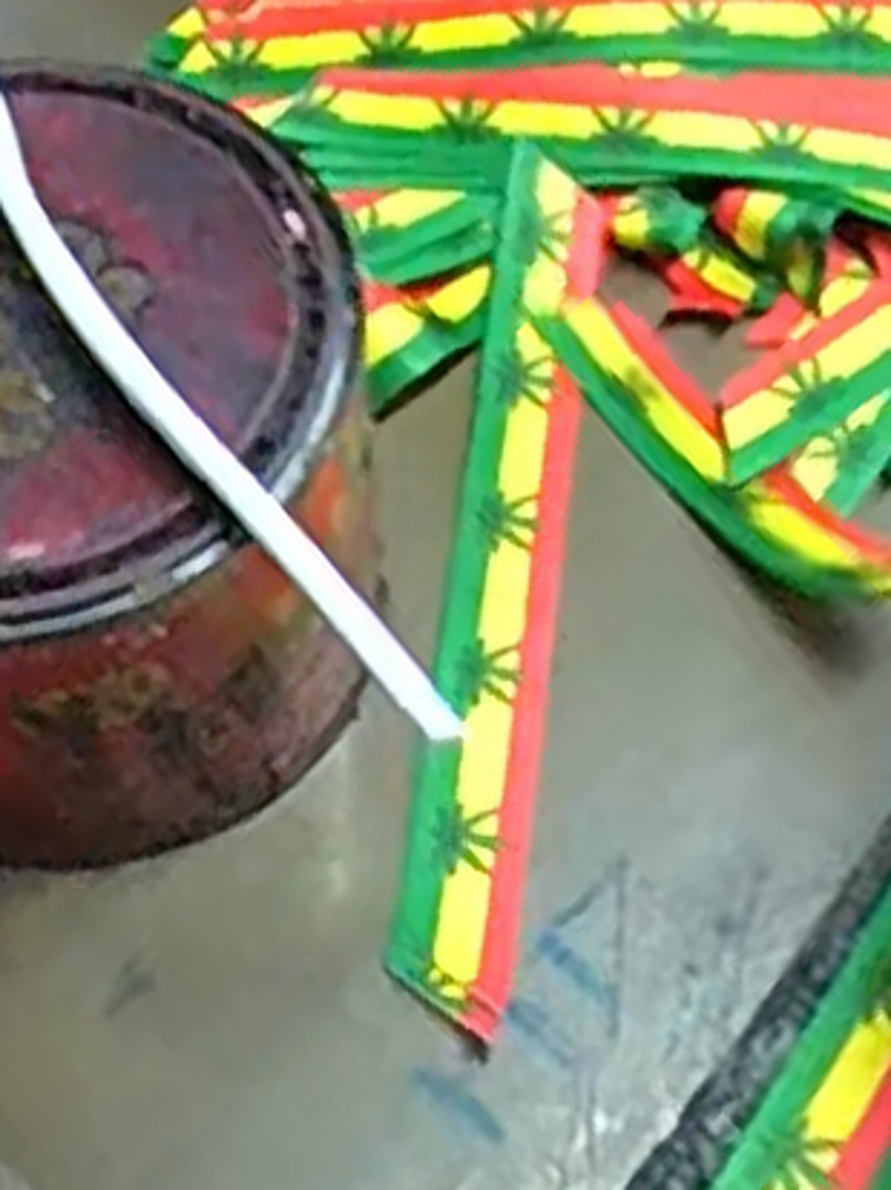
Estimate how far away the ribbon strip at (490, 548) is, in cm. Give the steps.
Endpoints: (568, 182), (445, 1015)
Real size ≈ 15.7 cm
Size in the image = √((568 − 445)² + (1015 − 182)²) = 842 px
Focal length ≈ 1960 px
Distance = focal length × real size / size in the image = 1960 × 15.7 / 842 = 36.5 cm
